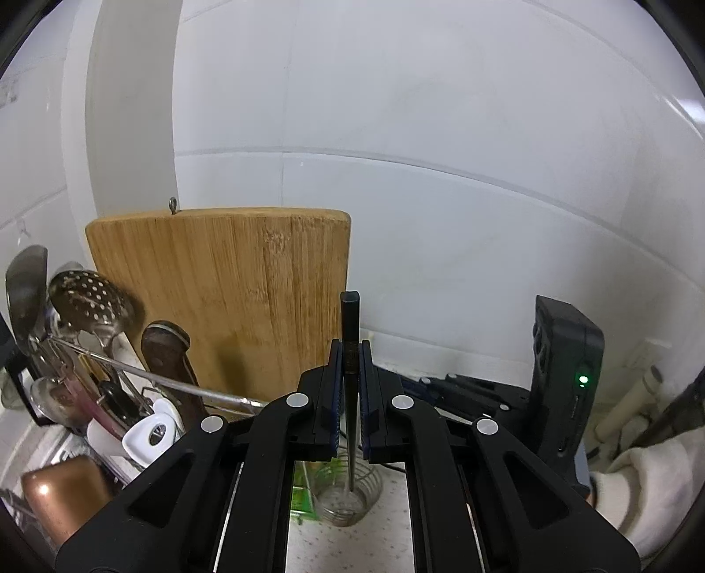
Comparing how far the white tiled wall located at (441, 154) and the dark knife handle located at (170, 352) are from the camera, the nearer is the dark knife handle.
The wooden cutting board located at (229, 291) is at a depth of 18.3 cm.
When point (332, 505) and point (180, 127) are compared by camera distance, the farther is point (180, 127).
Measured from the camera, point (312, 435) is 6.8 cm away.
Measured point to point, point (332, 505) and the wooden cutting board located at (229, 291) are 29.3 cm apart.
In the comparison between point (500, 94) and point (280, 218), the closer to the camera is point (280, 218).
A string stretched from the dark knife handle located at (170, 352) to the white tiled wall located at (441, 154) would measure 35.9 cm.
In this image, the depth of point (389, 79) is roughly 27.5 cm.
